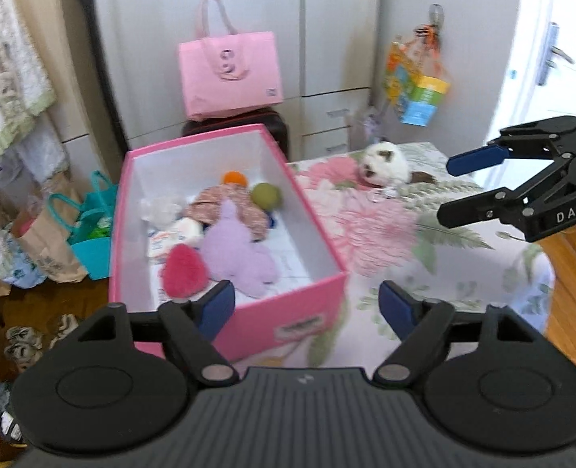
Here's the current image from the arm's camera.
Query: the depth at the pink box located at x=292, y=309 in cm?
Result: 24.8
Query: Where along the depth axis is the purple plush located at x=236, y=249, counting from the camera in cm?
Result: 34.5
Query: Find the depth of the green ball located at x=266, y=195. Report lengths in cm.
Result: 40.3
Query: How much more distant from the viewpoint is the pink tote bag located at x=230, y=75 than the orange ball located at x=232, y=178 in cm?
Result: 39.8
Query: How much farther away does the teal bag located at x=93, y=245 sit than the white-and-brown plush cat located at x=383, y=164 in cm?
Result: 36.1
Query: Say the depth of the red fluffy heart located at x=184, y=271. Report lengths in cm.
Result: 32.9
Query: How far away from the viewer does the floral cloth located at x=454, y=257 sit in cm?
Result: 38.5
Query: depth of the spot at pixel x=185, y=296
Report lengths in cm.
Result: 32.7
